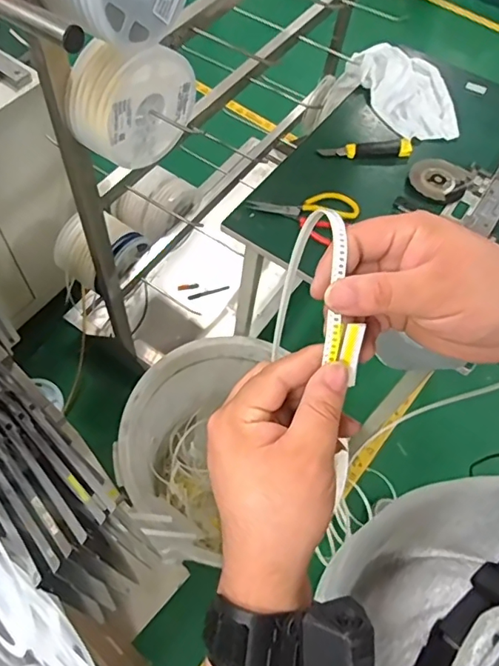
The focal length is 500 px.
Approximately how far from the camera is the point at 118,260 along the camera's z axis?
1101 mm

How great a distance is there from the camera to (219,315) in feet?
4.913

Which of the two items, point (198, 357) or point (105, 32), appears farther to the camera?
point (198, 357)

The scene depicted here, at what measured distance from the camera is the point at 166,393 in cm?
123.8

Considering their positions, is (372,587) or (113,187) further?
(113,187)

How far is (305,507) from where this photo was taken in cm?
27.0

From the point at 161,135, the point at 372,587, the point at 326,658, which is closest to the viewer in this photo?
the point at 326,658

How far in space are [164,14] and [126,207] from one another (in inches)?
25.65

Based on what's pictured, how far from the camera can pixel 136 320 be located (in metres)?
1.501

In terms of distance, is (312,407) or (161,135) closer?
(312,407)

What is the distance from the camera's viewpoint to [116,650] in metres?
0.841

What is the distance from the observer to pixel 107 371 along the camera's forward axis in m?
1.569

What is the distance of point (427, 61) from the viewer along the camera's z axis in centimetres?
111.9

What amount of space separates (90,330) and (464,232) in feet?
4.263

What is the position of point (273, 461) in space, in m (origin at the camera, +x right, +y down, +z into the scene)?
(0.012, 0.068, 0.273)

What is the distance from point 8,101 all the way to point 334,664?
1119 millimetres

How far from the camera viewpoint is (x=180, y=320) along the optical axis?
59.91 inches

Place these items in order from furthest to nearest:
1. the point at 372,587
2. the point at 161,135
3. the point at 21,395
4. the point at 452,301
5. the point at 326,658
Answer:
the point at 161,135
the point at 21,395
the point at 372,587
the point at 452,301
the point at 326,658

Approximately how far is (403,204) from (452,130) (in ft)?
0.813

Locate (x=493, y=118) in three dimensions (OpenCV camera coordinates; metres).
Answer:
(0.484, -0.431, 1.039)

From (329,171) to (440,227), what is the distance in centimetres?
69.4

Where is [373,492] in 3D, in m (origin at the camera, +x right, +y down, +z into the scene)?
(0.320, 0.416, 1.382)

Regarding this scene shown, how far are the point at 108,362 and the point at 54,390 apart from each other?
18.4 cm
